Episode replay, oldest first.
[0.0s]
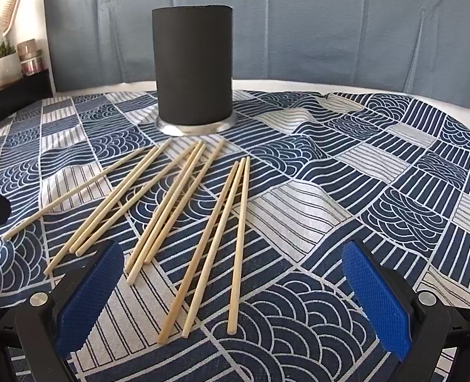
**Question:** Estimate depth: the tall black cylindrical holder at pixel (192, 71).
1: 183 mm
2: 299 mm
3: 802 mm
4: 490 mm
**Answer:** 2

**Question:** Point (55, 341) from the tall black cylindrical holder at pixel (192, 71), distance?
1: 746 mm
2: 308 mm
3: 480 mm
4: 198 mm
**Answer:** 2

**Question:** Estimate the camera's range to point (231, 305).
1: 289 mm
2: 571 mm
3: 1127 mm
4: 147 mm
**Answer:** 4

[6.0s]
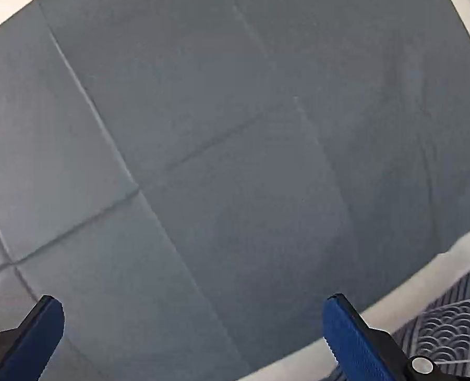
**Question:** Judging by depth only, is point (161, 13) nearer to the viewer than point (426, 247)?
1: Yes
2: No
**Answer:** 1

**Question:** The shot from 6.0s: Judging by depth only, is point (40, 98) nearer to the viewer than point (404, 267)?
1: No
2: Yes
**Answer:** 2

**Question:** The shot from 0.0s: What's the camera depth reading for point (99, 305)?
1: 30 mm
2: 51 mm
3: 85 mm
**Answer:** 3

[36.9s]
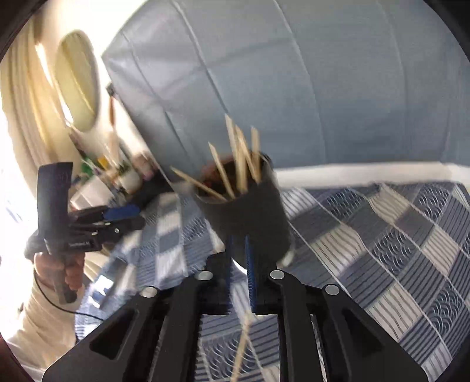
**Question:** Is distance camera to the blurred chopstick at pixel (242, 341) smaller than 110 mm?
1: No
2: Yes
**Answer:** 1

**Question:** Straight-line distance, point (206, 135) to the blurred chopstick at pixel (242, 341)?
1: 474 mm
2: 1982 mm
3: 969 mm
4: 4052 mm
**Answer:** 1

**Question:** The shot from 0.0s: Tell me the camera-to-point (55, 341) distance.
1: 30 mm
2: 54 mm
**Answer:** 2

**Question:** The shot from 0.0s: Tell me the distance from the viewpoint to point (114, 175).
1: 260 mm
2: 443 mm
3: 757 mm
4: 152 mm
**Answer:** 1

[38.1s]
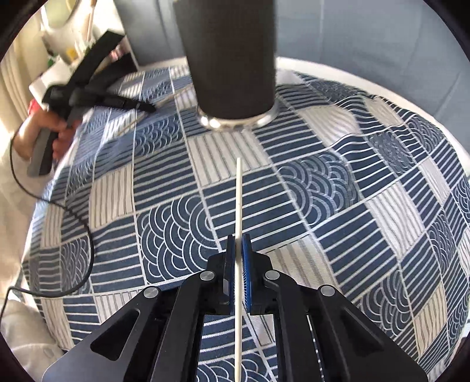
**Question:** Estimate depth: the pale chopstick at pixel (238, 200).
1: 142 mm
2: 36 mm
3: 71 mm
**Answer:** 1

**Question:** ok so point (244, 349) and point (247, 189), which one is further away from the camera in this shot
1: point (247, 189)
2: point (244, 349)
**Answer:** 1

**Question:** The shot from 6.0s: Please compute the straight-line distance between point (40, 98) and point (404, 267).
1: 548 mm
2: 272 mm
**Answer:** 1

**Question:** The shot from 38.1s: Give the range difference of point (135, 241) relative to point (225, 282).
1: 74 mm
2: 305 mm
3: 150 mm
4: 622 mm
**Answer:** 1

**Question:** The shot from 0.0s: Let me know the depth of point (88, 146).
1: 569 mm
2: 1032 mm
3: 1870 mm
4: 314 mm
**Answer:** 4

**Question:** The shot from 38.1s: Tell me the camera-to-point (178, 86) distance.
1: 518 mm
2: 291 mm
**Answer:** 2

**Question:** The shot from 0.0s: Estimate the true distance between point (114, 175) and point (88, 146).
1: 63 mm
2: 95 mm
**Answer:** 2

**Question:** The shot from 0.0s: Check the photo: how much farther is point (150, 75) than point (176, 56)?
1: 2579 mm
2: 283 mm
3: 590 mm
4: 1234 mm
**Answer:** 2

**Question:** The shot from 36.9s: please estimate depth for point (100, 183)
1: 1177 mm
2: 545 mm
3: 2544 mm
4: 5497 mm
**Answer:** 2

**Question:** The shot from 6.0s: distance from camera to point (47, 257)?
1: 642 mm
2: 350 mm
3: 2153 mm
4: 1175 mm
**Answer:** 2

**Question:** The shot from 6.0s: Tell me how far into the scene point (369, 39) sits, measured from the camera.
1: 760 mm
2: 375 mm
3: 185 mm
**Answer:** 2

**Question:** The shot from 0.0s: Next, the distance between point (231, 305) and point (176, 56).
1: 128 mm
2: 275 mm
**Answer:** 2

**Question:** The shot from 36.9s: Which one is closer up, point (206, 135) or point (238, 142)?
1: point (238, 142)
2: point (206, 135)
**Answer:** 1

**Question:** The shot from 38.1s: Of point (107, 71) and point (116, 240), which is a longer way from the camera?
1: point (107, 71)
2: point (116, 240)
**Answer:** 1

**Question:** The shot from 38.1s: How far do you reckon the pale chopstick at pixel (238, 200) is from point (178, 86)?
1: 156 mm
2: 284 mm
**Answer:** 2

